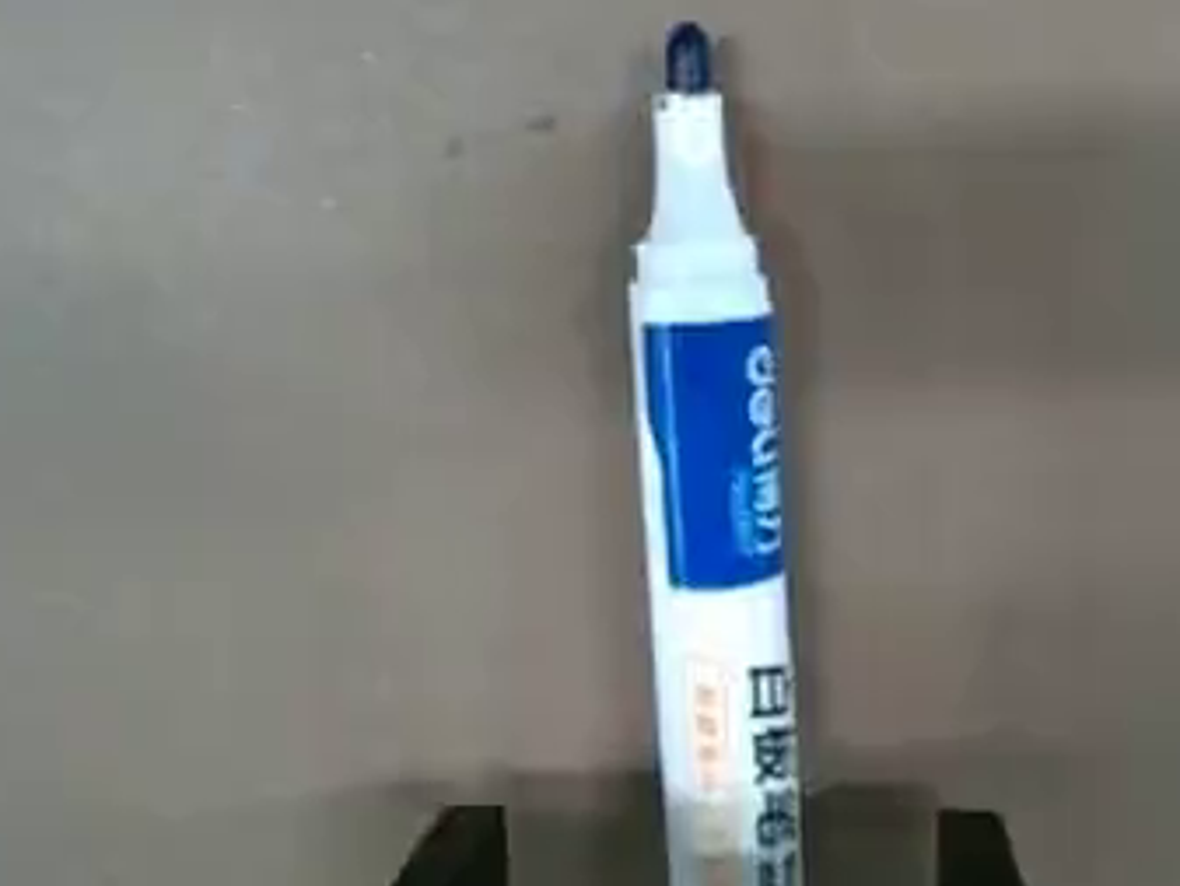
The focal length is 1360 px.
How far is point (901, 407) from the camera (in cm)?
15.4
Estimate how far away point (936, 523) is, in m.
0.16
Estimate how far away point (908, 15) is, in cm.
14.7
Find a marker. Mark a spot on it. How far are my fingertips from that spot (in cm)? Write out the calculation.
Where the fingertips would meet: pixel (725, 873), depth ≈ 15.6 cm
Marker: pixel (702, 334), depth ≈ 13.3 cm
Ahead = object depth - fingertip depth = 13.3 - 15.6 = -2.3 cm
Right of the fingertips ≈ -0.1 cm
Down from the fingertips ≈ -6.0 cm
Total distance = √(ahead² + right² + down²) = √((-2.3)² + (-0.1)² + (-6.0)²) = 6.4 cm
